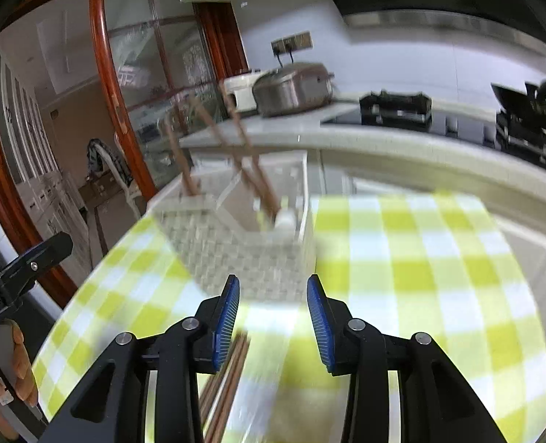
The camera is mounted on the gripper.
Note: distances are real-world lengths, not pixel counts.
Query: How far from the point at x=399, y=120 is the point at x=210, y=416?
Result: ~70.7 cm.
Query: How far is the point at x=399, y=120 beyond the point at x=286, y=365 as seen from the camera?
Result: ~30.9 cm.
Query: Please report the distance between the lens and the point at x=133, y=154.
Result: ~95.4 cm.
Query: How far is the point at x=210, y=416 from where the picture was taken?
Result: ~14.9 cm.
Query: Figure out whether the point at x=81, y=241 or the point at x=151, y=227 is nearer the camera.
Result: The point at x=151, y=227.
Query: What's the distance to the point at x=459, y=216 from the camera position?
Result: ~29.6 cm.
